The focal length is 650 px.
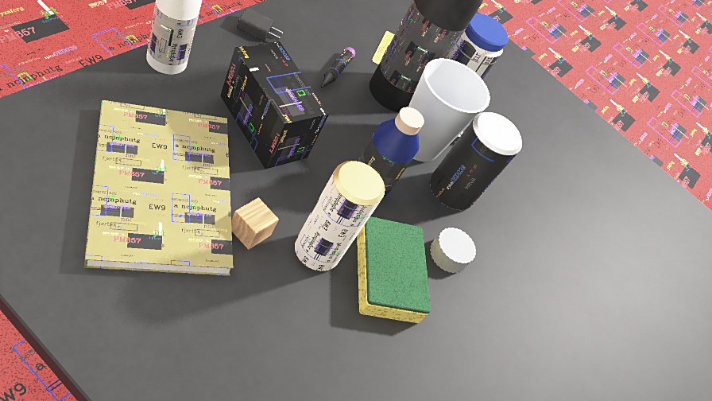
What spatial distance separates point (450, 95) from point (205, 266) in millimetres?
405

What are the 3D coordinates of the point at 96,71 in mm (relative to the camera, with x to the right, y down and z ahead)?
(-300, -149, 753)

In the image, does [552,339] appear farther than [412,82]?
No

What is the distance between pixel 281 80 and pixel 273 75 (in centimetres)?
1.1

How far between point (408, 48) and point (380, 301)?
340 mm

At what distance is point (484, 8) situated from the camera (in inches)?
99.39

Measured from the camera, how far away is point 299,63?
893 mm

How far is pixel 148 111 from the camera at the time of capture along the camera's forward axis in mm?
726

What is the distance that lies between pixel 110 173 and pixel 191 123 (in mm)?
116

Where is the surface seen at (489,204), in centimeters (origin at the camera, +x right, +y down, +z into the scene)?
(17.9, 0.6, 86.9)

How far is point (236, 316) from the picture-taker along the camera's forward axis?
64.0 centimetres

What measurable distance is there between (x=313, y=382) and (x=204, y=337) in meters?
0.113

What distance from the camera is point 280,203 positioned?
741 mm

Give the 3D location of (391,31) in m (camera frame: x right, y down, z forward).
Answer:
(0.055, -0.264, 1.016)

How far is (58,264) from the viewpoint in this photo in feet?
1.982

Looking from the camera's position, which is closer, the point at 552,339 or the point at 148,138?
the point at 148,138

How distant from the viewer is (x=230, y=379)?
23.67 inches

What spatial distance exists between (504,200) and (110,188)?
0.505 m

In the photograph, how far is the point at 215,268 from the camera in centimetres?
65.1

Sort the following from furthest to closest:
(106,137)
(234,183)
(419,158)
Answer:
(419,158) → (234,183) → (106,137)

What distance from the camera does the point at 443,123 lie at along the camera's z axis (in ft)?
2.618

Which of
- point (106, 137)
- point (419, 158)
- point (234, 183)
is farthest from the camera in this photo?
point (419, 158)

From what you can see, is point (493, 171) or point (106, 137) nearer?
point (106, 137)
